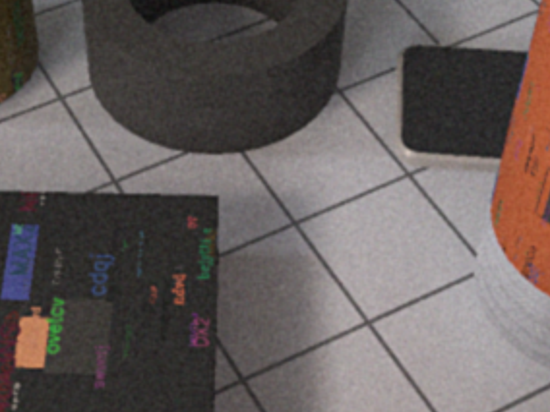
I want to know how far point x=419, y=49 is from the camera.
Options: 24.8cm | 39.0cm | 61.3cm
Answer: 61.3cm
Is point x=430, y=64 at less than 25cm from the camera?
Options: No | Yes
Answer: No
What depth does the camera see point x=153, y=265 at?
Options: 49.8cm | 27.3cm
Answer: 49.8cm
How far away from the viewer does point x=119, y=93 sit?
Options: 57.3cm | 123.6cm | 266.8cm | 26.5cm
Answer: 57.3cm
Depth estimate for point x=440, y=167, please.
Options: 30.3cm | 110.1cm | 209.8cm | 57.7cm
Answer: 57.7cm
